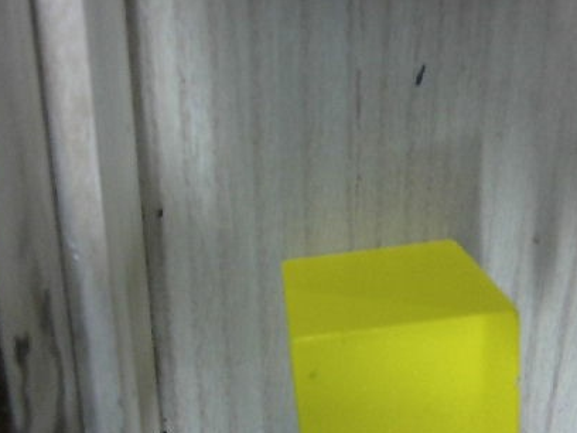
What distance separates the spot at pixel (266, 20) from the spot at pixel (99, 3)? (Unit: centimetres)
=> roughly 4.2 cm
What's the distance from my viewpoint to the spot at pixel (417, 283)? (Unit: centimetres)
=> roughly 15.3 cm
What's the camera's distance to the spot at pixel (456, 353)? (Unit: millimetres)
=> roughly 135 mm
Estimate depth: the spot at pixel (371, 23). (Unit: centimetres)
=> roughly 16.3 cm
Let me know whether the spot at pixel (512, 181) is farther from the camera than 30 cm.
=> no
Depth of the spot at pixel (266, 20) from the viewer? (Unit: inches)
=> roughly 6.4 in
